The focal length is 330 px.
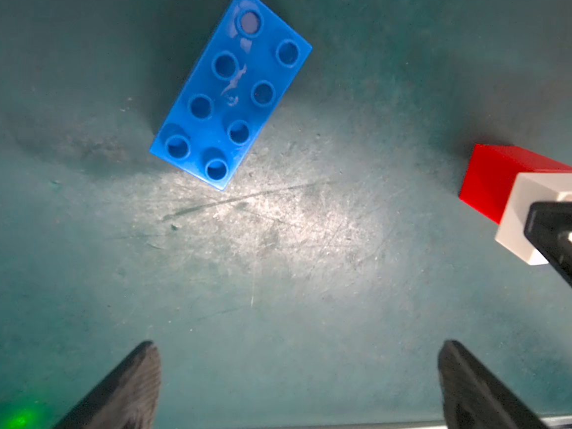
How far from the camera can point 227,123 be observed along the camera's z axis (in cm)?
12.1

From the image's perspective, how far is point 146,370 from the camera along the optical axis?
0.09 metres

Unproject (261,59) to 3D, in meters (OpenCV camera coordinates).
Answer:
(-0.009, -0.052, 0.114)

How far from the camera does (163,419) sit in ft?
0.68

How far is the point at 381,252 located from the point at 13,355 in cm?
18.5

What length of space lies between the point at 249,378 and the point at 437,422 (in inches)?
7.03

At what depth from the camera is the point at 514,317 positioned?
24.9cm

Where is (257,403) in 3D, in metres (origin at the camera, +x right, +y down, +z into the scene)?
(-0.017, 0.108, 0.220)

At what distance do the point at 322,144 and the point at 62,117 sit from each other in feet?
0.34

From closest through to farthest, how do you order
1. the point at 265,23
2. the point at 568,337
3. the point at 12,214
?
the point at 265,23 < the point at 12,214 < the point at 568,337

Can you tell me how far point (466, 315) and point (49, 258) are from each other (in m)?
0.25

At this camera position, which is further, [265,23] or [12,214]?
[12,214]

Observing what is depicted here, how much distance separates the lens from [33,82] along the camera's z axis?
11.8 cm

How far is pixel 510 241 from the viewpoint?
0.478 ft

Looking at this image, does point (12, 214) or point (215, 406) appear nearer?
point (12, 214)

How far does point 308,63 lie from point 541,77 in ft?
0.42

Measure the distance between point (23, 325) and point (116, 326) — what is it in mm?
37

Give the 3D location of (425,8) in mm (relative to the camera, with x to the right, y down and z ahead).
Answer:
(61, -85, 136)

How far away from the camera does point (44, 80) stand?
0.12 m

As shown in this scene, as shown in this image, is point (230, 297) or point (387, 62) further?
point (230, 297)

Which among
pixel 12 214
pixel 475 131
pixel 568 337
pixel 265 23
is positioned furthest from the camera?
pixel 568 337

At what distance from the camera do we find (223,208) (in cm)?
15.6

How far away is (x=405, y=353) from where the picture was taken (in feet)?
0.77
